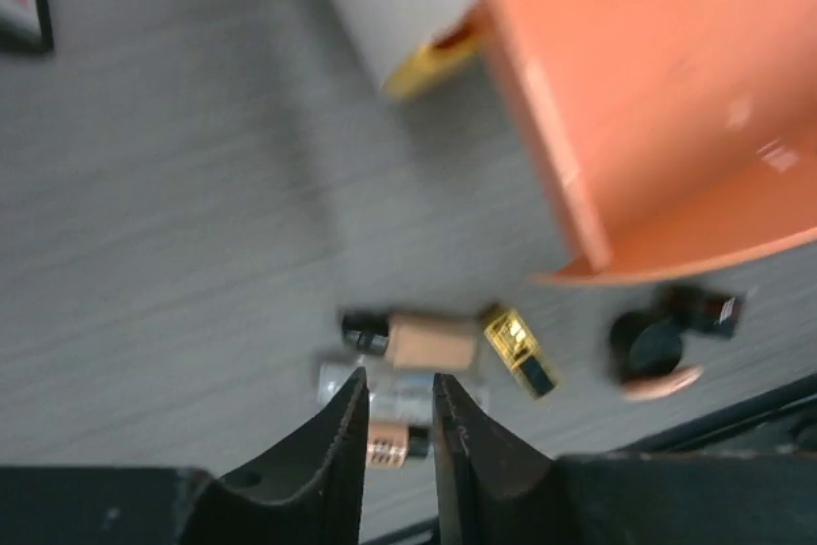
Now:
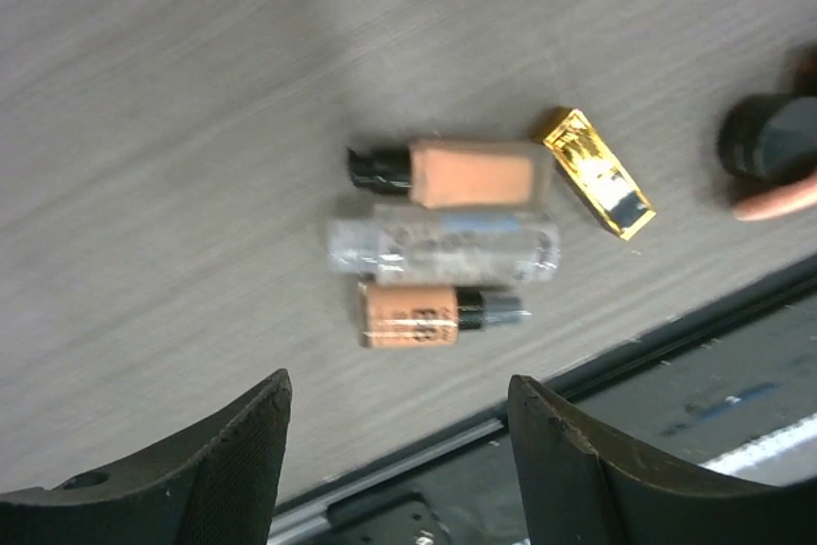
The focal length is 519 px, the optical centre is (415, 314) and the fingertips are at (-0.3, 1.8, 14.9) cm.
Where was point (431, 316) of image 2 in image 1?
[387, 445]
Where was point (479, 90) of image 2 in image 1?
[443, 286]
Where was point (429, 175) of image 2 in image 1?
[400, 343]
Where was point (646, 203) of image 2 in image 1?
[556, 376]
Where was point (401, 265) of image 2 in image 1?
[371, 406]
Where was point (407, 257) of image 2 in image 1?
[375, 400]
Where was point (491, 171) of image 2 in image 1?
[444, 346]
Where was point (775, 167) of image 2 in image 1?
[644, 365]
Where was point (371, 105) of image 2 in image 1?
[363, 287]
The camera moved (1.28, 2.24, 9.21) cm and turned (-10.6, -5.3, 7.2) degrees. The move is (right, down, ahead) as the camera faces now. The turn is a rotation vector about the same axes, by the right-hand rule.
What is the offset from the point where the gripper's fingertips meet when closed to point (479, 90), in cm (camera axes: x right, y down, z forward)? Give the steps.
In image 1: (443, 286)
Lens distortion: small
With the camera's turn undone = (443, 286) rotated by (10.6, 5.3, -7.2) degrees = (483, 181)
Disparity in y = 181 - 90 = 91 px
Pixels from centre = 181 - 314 = -133 px
Depth = (focal length × move down - pixels from centre × move ahead) / disparity = (519 × 2.24 - (-133) × 9.21) / 91 = (1162.56 - (-1224.93)) / 91 = 2387.49 / 91 = 26.2 cm
Right of the camera = (x - centre x) × depth / focal length = (479 - 415) × 26.2 / 519 = 3.2 cm
Down from the camera = (y - centre y) × depth / focal length = (90 - 314) × 26.2 / 519 = -11.3 cm
From the fingertips = (right, down, depth) - fingertips = (3.2, -11.3, 26.2) - (-0.3, 1.8, 14.9) = (3.5, -13.1, 11.3) cm
Is that point where the fingertips would close? no
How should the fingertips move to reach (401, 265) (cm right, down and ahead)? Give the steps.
In image 1: (371, 406)
Lens distortion: small
With the camera's turn undone = (371, 406) rotated by (10.6, 5.3, -7.2) degrees = (425, 311)
Disparity in y = 311 - 265 = 46 px
Pixels from centre = 311 - 314 = -3 px
Depth = (focal length × move down - pixels from centre × move ahead) / disparity = (519 × 2.24 - (-3) × 9.21) / 46 = (1162.56 - (-27.63)) / 46 = 1190.19 / 46 = 25.9 cm
Right of the camera = (x - centre x) × depth / focal length = (401 - 415) × 25.9 / 519 = -0.7 cm
Down from the camera = (y - centre y) × depth / focal length = (265 - 314) × 25.9 / 519 = -2.4 cm
From the fingertips = (right, down, depth) - fingertips = (-0.7, -2.4, 25.9) - (-0.3, 1.8, 14.9) = (-0.4, -4.2, 11.0) cm
Is that point where the fingertips would close? no
